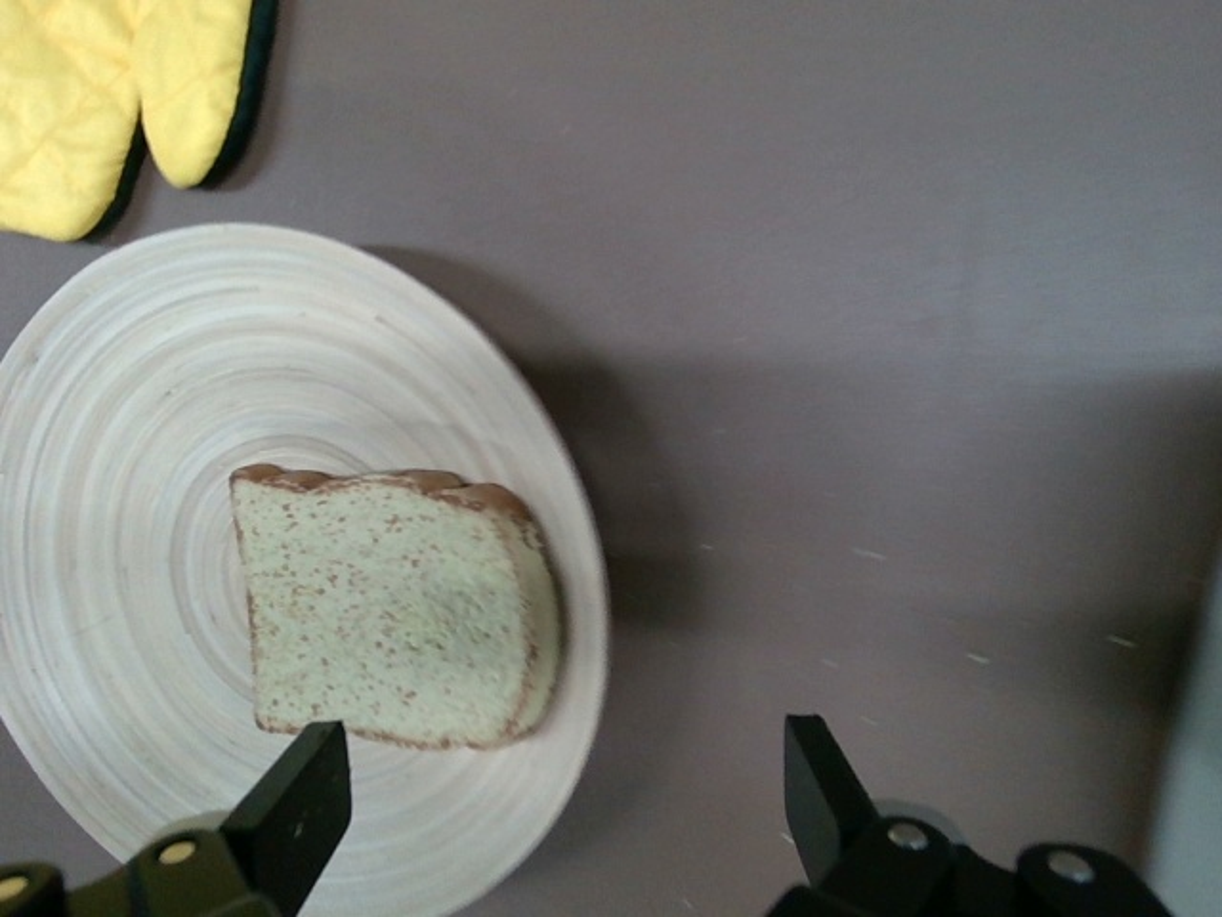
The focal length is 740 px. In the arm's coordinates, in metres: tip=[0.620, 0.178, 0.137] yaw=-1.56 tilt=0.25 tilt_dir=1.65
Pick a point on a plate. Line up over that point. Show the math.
Plate: pixel (205, 352)
Where the gripper would land: (673, 562)
Offset right in the image ≈ -0.194 m
Offset up in the image ≈ 0.087 m
Image right, in the arm's axes = (cos(yaw), sin(yaw)) = (cos(-1.56), sin(-1.56)) = (0.011, -1.000)
Image up, in the arm's axes = (-sin(yaw), cos(yaw)) = (1.000, 0.011)
Move = offset right * image right + offset up * image up = -0.194 * (0.011, -1.000) + 0.087 * (1.000, 0.011) = (0.085, 0.195) m
Goal = tip + move = (0.620, 0.178) + (0.085, 0.195) = (0.705, 0.373) m
Length of the move = sqrt(0.085^2 + 0.195^2) = 0.213 m
Lined up already (within 0.02 m)? 0.213 >= 0.02, so no
